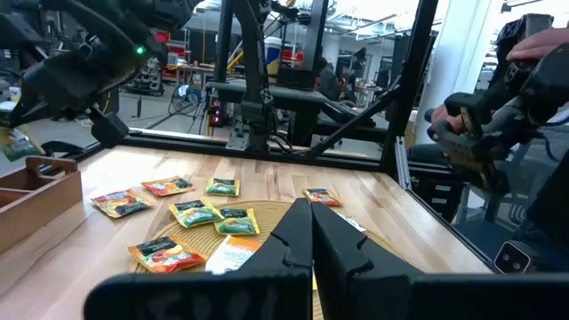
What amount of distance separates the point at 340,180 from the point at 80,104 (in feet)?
1.765

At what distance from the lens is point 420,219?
55.9 cm

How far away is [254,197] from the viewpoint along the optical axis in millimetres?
562

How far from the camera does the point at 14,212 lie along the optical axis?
34.6cm

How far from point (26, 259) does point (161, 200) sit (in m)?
0.197

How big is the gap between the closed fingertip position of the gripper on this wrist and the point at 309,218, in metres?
0.022

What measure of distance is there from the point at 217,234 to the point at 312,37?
1048mm

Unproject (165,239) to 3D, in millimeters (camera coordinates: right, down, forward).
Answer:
(-156, 99, 370)

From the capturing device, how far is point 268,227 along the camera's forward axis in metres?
0.461

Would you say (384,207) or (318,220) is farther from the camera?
(384,207)

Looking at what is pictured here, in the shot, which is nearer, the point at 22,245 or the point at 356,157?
the point at 22,245

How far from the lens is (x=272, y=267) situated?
0.197 feet

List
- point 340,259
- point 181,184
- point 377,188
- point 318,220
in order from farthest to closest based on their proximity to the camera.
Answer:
point 377,188 > point 181,184 > point 318,220 > point 340,259

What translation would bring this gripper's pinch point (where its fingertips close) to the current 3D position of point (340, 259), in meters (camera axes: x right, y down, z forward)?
(0.002, 0.003, -0.044)

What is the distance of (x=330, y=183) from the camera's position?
0.682 meters

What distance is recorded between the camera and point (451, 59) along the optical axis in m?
3.466

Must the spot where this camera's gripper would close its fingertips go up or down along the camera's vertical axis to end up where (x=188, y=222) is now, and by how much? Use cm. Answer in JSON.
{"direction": "down", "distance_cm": 7.0}

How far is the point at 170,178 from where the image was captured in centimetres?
59.3

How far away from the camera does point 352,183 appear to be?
700 mm

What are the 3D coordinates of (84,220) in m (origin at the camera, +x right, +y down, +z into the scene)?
(-0.295, 0.083, 0.414)

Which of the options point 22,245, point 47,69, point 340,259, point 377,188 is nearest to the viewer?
point 340,259

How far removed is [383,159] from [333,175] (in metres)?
0.169

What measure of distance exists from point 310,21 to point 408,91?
0.650 meters

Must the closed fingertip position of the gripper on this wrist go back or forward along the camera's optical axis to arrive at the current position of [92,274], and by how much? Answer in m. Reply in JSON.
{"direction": "forward", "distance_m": 0.209}

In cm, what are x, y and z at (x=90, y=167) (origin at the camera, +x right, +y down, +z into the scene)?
(-40.8, 1.0, 59.1)

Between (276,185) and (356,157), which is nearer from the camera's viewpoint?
(276,185)

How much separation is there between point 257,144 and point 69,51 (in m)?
0.528
